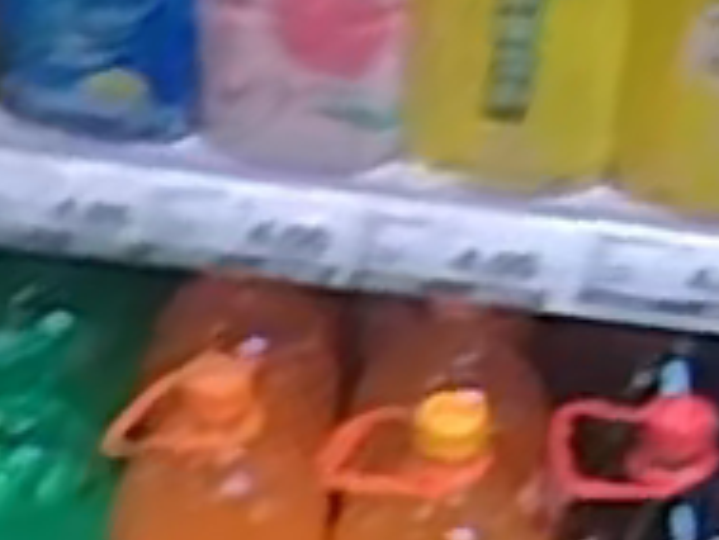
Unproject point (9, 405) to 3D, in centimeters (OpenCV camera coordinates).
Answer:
(-16.7, 6.4, 106.1)

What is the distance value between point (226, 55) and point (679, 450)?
0.860 feet

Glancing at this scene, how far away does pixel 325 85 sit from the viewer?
943mm

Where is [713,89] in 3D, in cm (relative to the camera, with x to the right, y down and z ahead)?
(14.2, -7.2, 90.8)

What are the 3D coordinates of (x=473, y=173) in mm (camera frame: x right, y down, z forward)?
(48, -41, 956)

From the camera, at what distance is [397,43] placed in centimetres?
91.7

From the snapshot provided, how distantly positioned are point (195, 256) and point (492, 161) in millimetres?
147

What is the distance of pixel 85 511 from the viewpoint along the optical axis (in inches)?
42.14

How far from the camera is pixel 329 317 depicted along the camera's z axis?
106.2 cm

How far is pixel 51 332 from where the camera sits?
1.124m

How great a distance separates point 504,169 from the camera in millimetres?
952

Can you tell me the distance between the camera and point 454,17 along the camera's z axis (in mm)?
901

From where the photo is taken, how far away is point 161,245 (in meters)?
1.009

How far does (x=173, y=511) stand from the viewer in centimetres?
104.6

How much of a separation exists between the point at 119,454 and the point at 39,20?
209mm

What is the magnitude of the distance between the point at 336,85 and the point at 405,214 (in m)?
0.067
